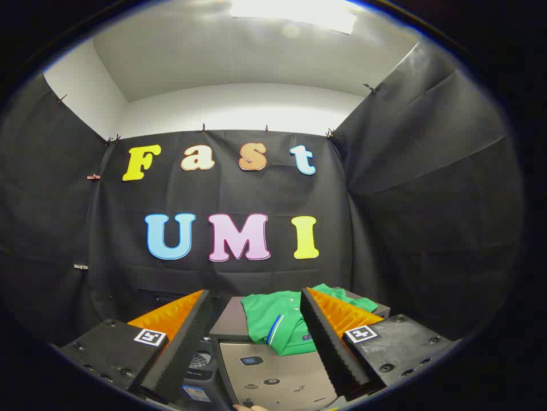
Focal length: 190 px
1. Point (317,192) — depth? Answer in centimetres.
122.7 cm
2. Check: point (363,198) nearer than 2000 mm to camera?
yes
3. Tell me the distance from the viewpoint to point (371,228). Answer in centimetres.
95.1 cm
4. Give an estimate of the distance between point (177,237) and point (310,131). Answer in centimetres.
145.7 cm
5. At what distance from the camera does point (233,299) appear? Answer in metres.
0.529 m
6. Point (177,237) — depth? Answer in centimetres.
95.1 cm
